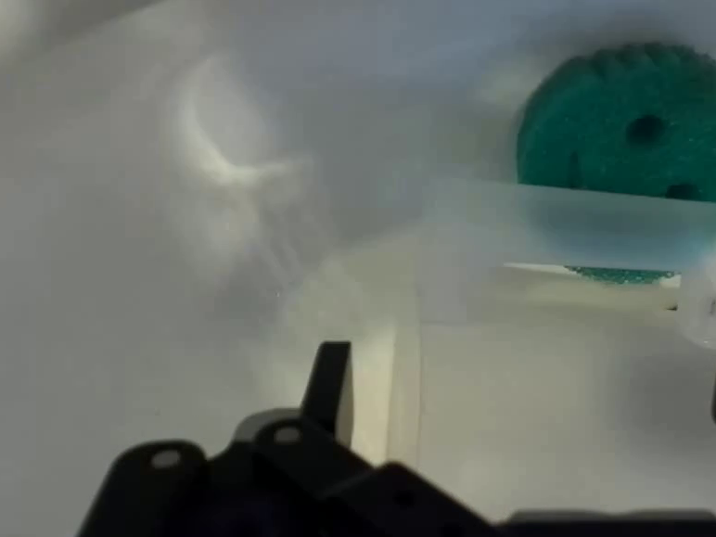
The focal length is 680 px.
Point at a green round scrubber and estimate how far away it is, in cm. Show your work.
Position in the image: (640, 127)
Edges: (632, 194), (665, 45)
Apparent size = √((665 - 632)² + (194 - 45)²) = 153 px
Physical size ≈ 5.8 cm
Distance = focal length × physical size / apparent size = 680 × 5.8 / 153 = 25.8 cm
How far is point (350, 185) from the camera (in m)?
0.320
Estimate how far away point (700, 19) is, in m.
0.276
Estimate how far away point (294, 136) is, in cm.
31.0
